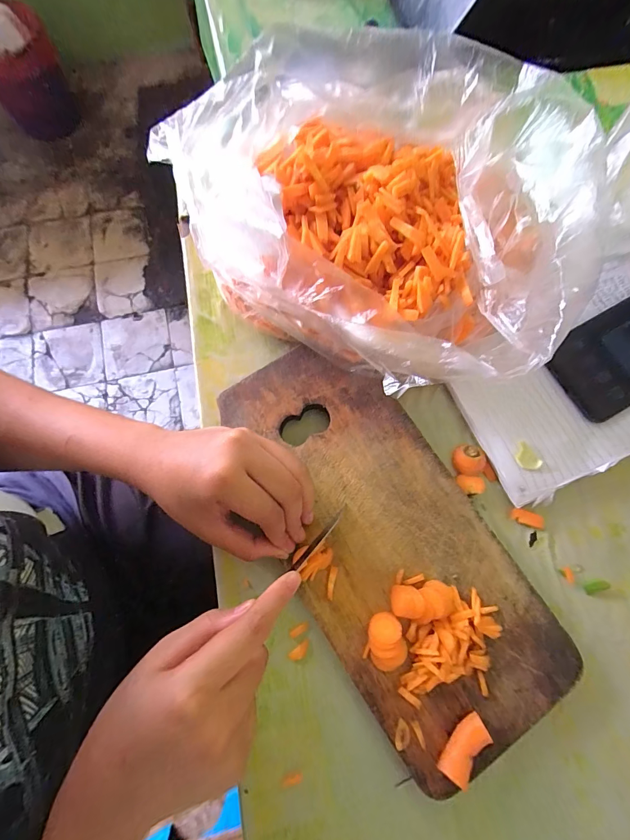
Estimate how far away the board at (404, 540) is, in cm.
25.5
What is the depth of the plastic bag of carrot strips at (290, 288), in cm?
26.1
